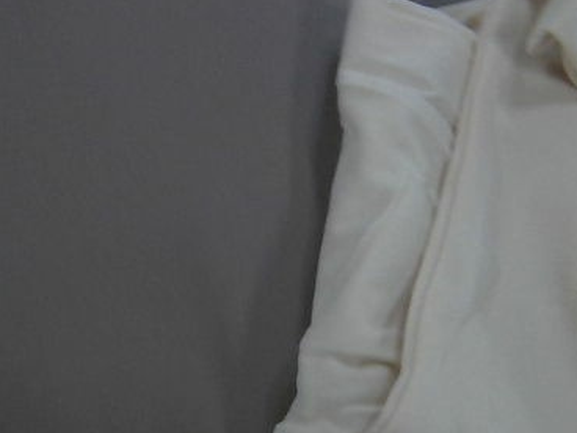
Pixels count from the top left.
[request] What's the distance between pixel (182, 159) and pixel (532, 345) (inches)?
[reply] 4.4
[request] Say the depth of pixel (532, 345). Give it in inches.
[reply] 8.0
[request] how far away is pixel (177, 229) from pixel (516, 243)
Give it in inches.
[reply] 3.8
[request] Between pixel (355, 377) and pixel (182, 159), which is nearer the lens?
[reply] pixel (355, 377)
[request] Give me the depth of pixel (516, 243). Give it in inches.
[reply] 8.4
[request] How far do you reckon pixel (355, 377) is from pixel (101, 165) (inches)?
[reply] 3.8
